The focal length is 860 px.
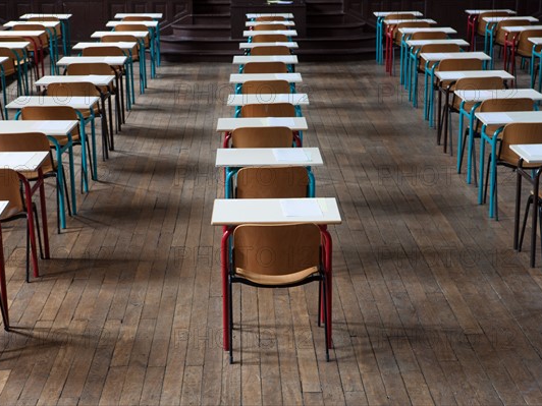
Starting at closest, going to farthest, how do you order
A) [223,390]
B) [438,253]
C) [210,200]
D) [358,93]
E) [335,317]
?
[223,390] < [335,317] < [438,253] < [210,200] < [358,93]

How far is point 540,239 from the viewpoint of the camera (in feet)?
18.5

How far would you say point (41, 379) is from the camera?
4.12m

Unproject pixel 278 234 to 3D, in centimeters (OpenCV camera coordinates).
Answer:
(4, 15, 402)

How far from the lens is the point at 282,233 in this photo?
13.2 feet

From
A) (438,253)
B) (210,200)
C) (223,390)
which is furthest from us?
(210,200)

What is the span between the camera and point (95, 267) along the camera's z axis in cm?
552

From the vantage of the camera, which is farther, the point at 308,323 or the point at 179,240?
the point at 179,240

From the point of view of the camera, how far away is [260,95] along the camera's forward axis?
7352 millimetres

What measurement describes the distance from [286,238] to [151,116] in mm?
6104

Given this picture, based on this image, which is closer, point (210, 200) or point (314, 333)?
point (314, 333)

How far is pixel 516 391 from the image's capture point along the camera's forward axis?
13.0 ft

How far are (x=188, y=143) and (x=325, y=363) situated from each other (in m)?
4.71

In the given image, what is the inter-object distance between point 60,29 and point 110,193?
23.8 feet

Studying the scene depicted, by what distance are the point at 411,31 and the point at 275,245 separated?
7687 mm

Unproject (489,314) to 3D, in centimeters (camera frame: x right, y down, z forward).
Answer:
(121, 62, 478)

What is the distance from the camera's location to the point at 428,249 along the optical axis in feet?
18.9

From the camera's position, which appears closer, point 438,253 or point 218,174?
point 438,253

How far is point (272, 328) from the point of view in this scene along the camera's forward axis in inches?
183

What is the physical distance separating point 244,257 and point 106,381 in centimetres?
88

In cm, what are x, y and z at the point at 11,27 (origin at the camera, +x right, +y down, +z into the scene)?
(-396, -267, 1315)

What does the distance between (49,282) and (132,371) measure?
1.33 meters

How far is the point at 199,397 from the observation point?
156 inches
